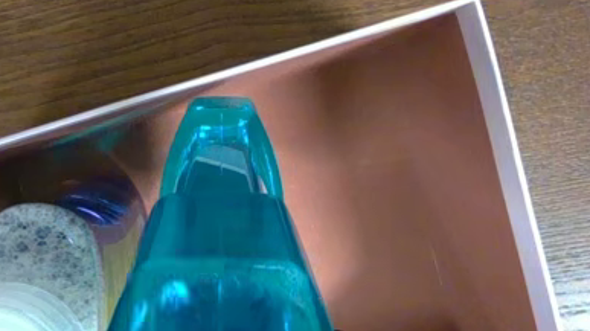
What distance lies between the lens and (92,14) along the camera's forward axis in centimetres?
23.1

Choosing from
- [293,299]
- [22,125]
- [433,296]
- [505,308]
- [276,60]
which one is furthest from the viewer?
[433,296]

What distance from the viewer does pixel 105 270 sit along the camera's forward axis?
5.97 inches

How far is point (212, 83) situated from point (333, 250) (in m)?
0.124

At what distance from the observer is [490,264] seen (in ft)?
0.667

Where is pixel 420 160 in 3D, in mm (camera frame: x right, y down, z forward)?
(60, -2, 253)

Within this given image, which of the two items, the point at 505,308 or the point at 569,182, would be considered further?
the point at 569,182

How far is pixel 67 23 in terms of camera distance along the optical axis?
230 mm

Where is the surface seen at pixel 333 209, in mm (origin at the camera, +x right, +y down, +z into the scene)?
(18, 22, 250)

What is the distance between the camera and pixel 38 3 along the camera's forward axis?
22.7cm

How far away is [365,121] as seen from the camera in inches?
9.80

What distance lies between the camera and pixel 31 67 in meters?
0.229

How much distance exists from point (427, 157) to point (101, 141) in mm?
159

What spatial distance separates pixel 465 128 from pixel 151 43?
14.6cm

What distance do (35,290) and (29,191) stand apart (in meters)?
0.120

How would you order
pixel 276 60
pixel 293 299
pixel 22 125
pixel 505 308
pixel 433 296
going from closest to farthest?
pixel 293 299 < pixel 276 60 < pixel 505 308 < pixel 22 125 < pixel 433 296

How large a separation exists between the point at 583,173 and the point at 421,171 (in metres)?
0.082

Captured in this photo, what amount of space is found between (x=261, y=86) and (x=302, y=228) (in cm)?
7.3

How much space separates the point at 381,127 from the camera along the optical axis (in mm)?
250

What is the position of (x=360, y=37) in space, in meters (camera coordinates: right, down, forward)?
(0.020, -0.040, 0.160)

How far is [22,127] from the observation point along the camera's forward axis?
0.753 ft

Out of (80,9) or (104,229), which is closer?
(104,229)

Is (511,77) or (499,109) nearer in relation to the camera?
(499,109)
